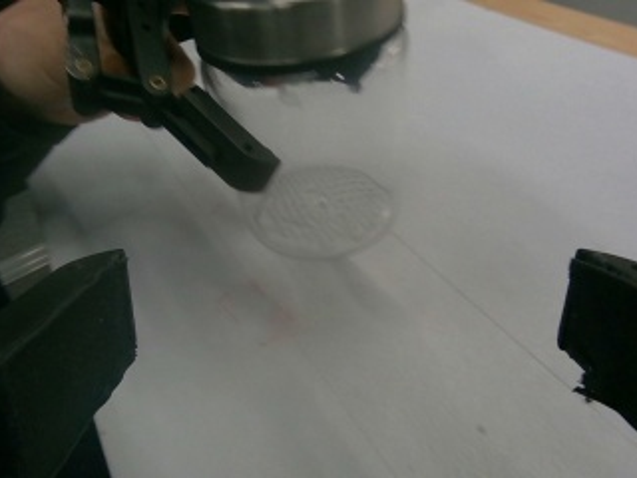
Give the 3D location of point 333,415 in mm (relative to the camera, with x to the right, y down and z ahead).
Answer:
(7, 86, 211)

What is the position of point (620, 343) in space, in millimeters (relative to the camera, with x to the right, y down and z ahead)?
(54, 19, 79)

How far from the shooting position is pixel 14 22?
203 millimetres

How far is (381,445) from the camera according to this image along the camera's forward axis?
200 millimetres

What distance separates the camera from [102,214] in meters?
0.32

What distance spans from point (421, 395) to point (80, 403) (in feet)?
0.58

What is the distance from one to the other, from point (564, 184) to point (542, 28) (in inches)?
9.57

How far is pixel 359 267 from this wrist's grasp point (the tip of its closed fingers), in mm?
157

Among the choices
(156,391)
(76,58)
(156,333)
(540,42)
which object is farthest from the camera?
(540,42)

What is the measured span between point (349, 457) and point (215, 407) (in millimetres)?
71

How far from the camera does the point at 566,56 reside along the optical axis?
1.342 ft

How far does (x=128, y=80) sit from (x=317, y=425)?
6.67 inches

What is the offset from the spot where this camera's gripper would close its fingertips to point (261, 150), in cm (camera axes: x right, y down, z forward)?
(-2.5, -3.7, 3.8)

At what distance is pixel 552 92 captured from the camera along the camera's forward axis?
373 millimetres

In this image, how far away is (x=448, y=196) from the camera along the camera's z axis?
0.30 meters

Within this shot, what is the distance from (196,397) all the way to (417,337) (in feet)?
0.40

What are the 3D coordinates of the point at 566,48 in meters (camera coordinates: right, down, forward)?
(0.238, -0.183, 0.420)

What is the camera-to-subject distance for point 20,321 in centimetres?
6.1

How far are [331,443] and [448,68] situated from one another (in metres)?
0.35

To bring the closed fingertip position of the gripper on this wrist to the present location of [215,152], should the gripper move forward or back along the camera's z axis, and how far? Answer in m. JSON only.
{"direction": "forward", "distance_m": 0.038}

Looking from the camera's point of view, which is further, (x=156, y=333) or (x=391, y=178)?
(x=391, y=178)

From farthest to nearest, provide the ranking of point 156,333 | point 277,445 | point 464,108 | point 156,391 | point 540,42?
point 540,42
point 464,108
point 156,333
point 156,391
point 277,445

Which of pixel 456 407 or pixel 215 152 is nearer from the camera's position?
pixel 215 152

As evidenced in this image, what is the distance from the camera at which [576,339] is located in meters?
0.09

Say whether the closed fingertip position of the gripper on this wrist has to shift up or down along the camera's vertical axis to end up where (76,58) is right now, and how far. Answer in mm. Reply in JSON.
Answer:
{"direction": "up", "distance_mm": 63}

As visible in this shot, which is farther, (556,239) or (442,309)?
(556,239)

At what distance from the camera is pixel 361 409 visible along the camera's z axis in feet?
0.69
